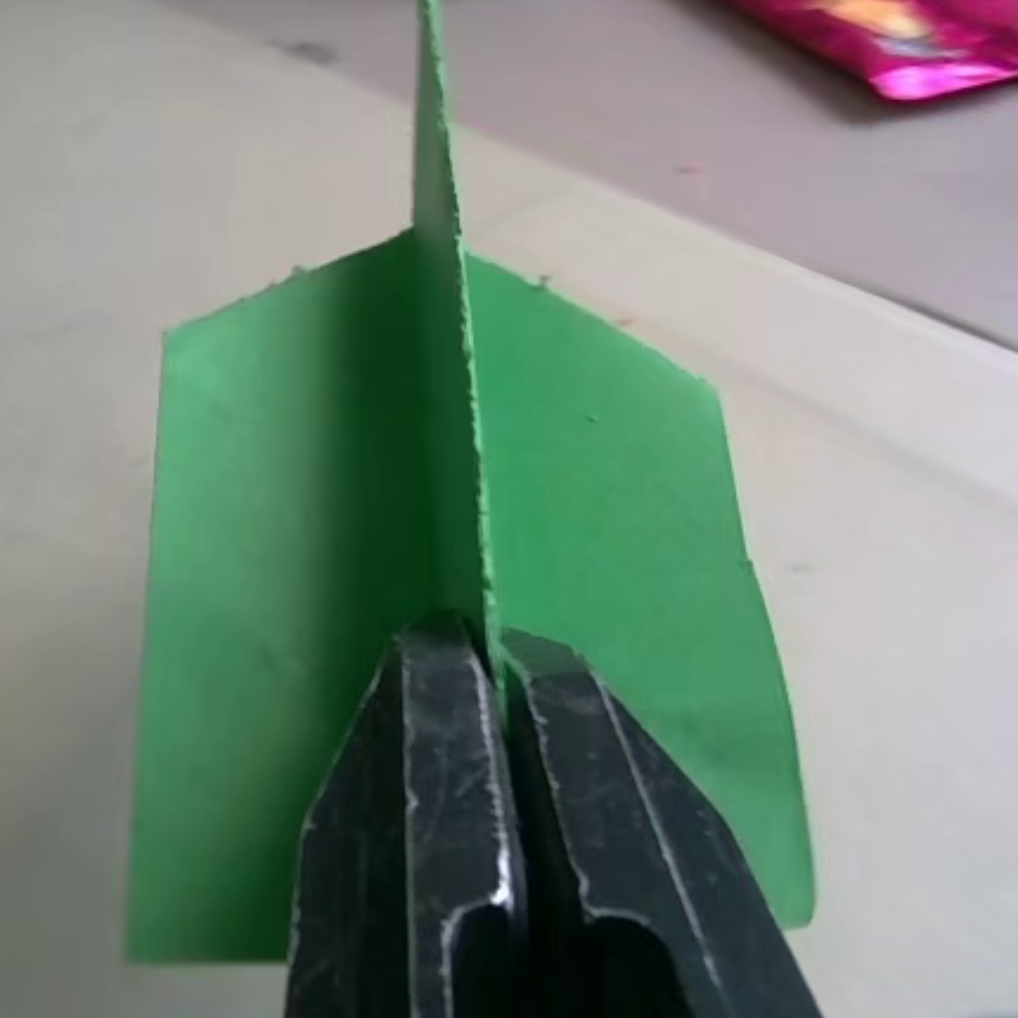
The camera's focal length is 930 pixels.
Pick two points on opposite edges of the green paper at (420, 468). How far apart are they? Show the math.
Actual size: about 8.7 cm
Opposite edges: (157, 487), (726, 446)
Apparent size = sqrt((726 - 157)^2 + (487 - 446)^2) = 570 px
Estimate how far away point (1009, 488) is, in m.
0.200
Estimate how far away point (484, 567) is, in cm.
9.3
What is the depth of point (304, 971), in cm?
5.9
